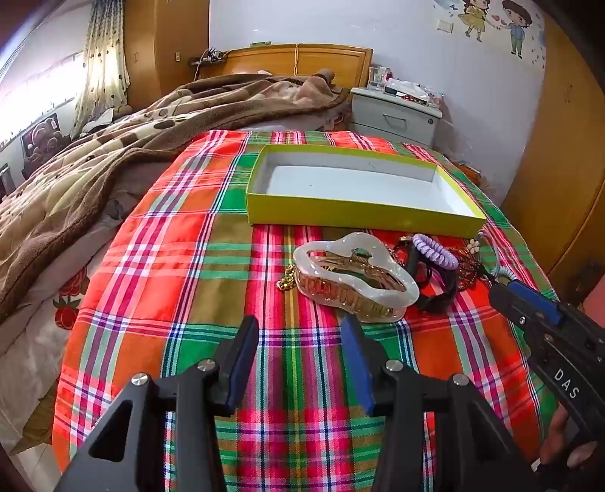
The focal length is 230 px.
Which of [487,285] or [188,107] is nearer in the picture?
[487,285]

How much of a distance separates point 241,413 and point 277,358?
0.141 ft

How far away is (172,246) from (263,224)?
9.3 centimetres

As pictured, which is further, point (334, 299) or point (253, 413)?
point (334, 299)

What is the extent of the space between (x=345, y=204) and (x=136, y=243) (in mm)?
214

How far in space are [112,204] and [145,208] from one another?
8.24 inches

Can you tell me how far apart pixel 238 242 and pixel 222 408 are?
0.16m

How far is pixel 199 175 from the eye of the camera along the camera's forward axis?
11.78 inches

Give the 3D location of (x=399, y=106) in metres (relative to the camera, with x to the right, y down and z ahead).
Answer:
(0.413, -0.633, 0.742)

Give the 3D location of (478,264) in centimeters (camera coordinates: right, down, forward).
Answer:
(19.3, 0.5, 19.5)

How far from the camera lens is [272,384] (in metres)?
0.13

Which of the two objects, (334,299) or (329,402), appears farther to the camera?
(334,299)

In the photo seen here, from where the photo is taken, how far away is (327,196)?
26.3cm

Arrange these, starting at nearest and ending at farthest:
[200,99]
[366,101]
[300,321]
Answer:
[300,321]
[366,101]
[200,99]

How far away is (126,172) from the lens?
1.163 feet

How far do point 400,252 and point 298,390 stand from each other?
0.517 ft

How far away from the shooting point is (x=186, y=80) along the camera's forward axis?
4.389ft

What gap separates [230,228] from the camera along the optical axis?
22.0cm

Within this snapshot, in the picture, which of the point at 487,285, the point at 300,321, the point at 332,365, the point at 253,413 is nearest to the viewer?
the point at 253,413

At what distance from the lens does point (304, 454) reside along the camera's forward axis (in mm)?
97

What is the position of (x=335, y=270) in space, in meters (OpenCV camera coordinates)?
(0.026, 0.007, 0.164)

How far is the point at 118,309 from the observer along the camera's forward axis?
0.15 metres

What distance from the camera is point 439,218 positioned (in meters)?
0.21
